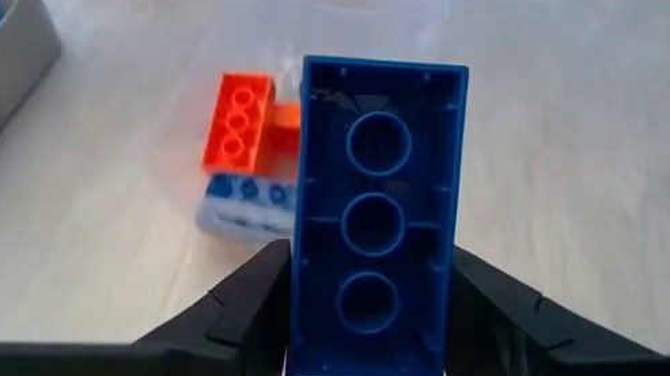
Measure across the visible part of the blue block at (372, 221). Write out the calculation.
Actual span ≈ 3.0 cm
Edge pixels: (296, 217), (453, 227)
Apparent span = √((453 − 296)² + (227 − 217)²) = 157 px
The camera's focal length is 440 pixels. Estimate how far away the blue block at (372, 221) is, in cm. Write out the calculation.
Depth = focal length × actual span ÷ apparent span = 440 × 3.0 ÷ 157 = 8.4 cm
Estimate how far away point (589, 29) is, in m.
0.374
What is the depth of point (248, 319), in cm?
6.6
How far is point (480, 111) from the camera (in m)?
0.329
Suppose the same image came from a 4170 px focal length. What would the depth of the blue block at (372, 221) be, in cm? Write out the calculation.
Depth = focal length × actual span ÷ apparent span = 4170 × 3.0 ÷ 157 = 79.7 cm
